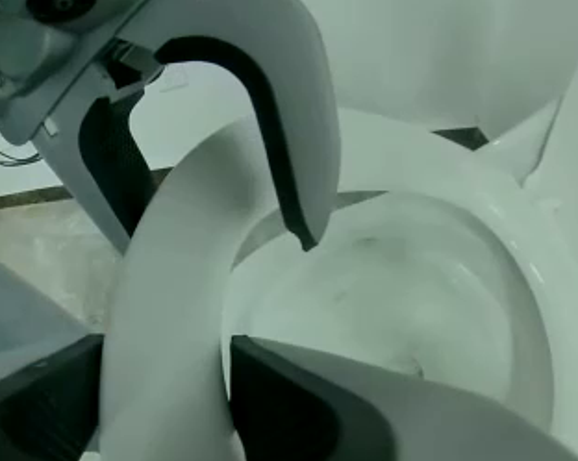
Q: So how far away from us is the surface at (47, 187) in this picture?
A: Estimated at 942 millimeters.
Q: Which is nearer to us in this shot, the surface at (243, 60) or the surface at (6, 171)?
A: Looks like the surface at (243, 60).
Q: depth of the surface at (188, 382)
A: I'd say 83 millimeters.
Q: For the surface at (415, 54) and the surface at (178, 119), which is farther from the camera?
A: The surface at (178, 119) is deeper.
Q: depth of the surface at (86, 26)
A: It's roughly 51 millimeters from the lens.
